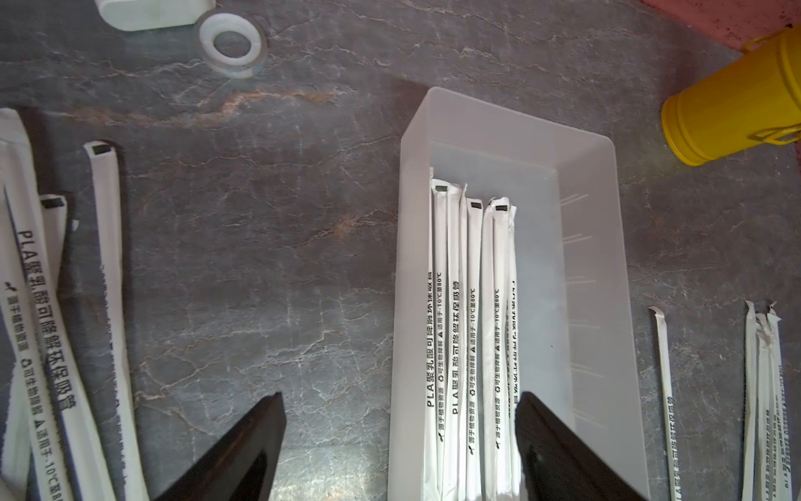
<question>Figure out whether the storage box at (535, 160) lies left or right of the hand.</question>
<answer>right</answer>
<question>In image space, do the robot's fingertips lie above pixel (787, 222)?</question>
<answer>no</answer>
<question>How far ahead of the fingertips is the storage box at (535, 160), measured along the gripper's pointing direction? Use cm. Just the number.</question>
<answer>21.6</answer>
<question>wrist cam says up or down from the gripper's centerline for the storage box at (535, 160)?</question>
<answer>up</answer>
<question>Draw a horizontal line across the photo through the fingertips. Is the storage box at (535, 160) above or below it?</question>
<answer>above</answer>
